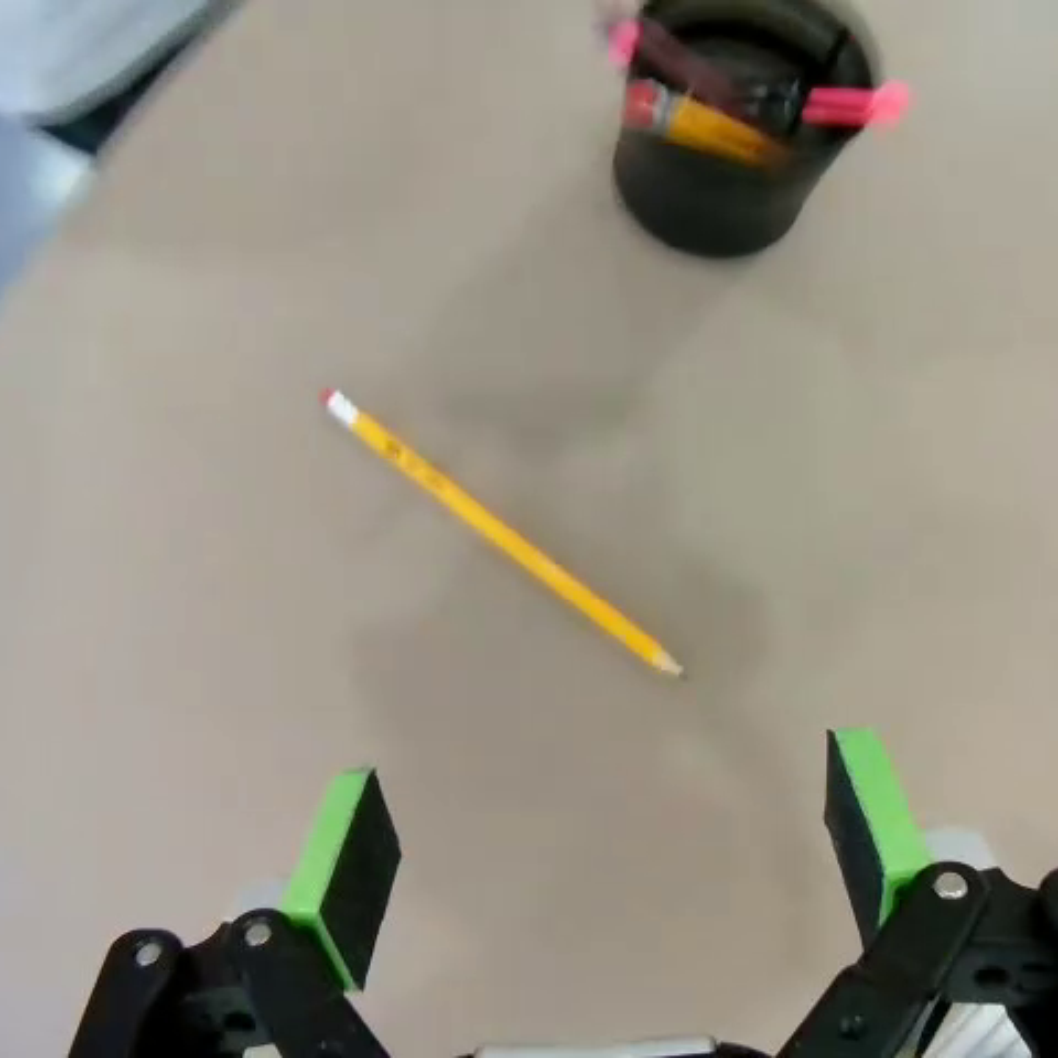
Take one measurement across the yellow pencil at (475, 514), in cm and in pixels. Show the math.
Actual size ≈ 18.5 cm
Endpoints: (325, 396), (680, 675)
Size in pixels = √((680 - 325)² + (675 - 396)²) = 452 px
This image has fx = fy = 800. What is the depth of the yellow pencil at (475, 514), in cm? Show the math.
Depth = focal length · actual size / size in pixels = 800 · 18.5 / 452 = 32.7 cm
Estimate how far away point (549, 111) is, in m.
0.315
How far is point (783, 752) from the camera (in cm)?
32.5
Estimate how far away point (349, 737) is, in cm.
32.0
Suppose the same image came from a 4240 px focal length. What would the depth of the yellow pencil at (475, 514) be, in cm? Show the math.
Depth = focal length · actual size / size in pixels = 4240 · 18.5 / 452 = 173.5 cm
